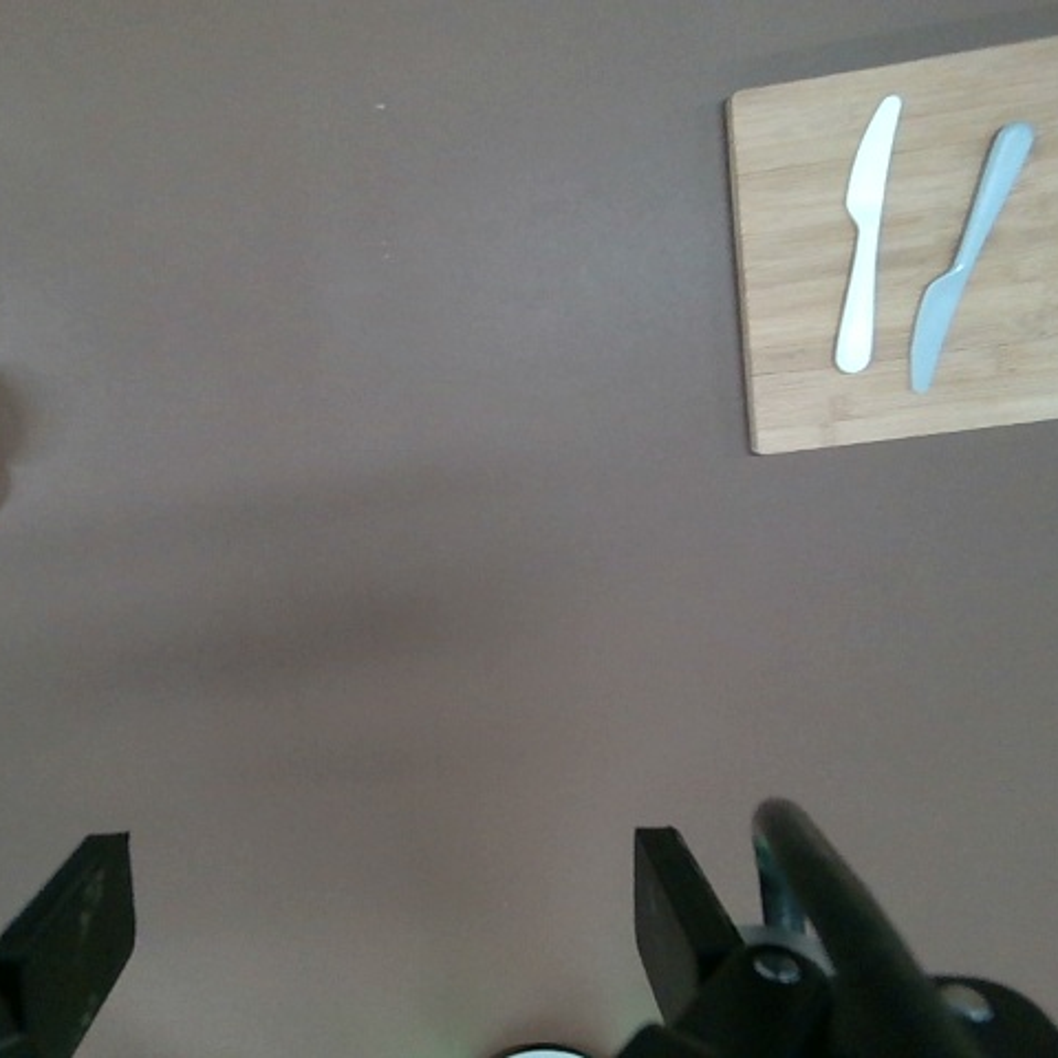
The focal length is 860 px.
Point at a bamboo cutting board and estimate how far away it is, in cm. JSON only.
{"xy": [1043, 340], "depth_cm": 56.6}
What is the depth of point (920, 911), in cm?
66.1
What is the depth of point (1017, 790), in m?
0.636
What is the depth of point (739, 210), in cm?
56.7
